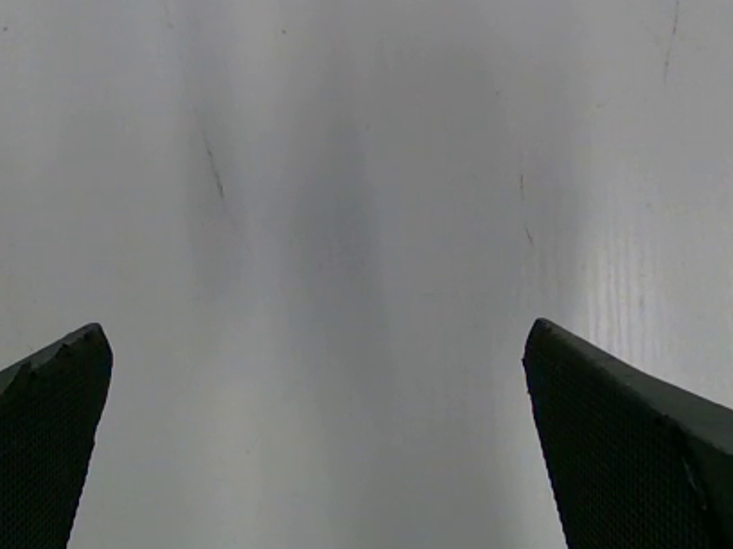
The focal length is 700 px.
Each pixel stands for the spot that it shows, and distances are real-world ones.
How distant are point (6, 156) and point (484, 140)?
0.22 meters

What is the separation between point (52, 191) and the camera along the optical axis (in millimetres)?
310

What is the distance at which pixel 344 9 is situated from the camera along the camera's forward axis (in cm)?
27.3

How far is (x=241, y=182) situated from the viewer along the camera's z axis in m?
0.29

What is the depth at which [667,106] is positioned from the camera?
0.829 ft

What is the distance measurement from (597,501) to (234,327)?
8.10 inches

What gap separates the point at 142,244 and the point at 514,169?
160mm

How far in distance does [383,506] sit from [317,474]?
0.03 metres

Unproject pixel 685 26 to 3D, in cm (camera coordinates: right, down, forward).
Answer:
(11.1, -8.7, 24.8)

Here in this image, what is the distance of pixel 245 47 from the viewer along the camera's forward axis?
0.929ft

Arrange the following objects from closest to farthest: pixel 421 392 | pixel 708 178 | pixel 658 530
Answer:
1. pixel 658 530
2. pixel 708 178
3. pixel 421 392

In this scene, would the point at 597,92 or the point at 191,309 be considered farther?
the point at 191,309

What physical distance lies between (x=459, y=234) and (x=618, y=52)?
0.09 meters

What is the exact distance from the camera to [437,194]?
0.27 m

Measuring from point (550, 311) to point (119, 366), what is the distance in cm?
18.8

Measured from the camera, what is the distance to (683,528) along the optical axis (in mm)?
88

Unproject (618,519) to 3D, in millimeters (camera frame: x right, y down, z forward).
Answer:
(37, 36, 107)

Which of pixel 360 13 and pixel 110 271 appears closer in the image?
pixel 360 13

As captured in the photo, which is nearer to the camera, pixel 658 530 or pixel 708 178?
pixel 658 530

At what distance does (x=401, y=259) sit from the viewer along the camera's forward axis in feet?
0.92

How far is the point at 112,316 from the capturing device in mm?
310

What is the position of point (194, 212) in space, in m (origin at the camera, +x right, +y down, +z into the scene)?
(-0.074, -0.027, 0.296)

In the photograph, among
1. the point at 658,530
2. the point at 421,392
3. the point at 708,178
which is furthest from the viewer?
the point at 421,392
